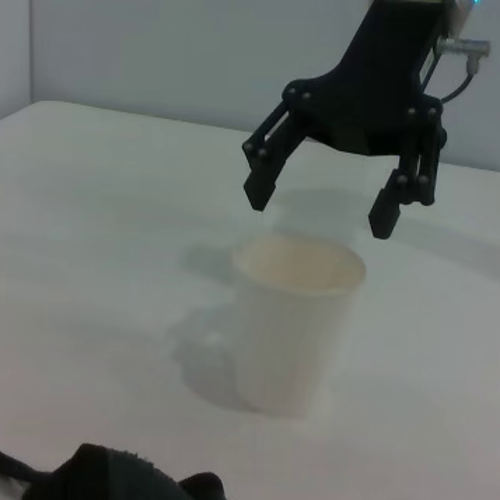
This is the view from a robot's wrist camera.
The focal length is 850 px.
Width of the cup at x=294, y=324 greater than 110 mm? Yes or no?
no
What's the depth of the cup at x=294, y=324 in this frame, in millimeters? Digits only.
427
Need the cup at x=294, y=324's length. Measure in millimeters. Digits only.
98
